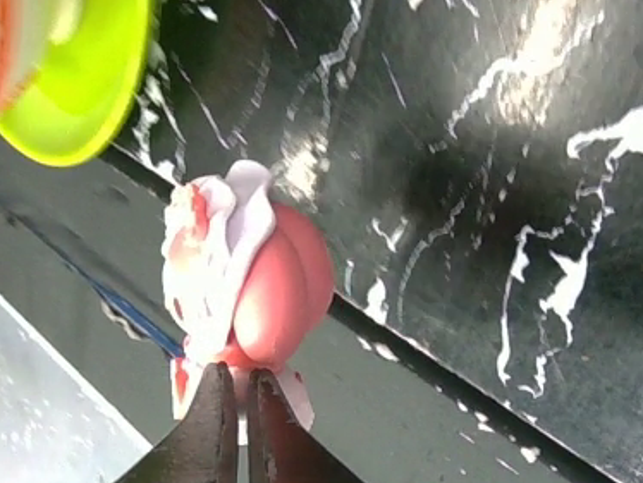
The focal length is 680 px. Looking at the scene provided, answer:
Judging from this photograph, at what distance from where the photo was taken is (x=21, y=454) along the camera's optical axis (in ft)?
1.34

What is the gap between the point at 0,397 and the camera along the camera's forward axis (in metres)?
0.41

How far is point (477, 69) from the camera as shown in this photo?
17.2cm

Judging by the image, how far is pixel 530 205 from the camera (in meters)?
0.17

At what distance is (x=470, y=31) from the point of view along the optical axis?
0.17 m

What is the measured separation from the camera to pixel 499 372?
7.31 inches

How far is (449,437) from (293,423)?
0.348ft

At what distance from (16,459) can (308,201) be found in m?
0.32

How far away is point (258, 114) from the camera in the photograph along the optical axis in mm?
219

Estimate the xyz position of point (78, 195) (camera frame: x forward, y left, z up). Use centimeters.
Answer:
(29.4, 10.9, 2.1)

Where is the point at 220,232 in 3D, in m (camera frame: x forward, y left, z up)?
(0.136, 0.020, 0.002)

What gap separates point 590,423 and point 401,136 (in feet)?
0.29

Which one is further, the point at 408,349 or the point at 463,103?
the point at 408,349

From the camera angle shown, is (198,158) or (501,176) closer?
(501,176)

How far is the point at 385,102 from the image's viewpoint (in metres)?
0.19

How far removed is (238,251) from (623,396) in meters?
0.10

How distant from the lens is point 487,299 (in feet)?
0.60

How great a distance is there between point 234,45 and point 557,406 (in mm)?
144

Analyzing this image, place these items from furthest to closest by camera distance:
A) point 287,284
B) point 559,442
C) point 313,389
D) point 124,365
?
1. point 124,365
2. point 313,389
3. point 559,442
4. point 287,284

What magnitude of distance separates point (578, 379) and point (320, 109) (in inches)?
4.02

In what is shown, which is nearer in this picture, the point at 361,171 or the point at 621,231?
the point at 621,231

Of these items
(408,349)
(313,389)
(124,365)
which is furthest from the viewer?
(124,365)

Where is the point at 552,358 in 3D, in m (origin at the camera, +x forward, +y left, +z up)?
(0.175, -0.058, -0.030)
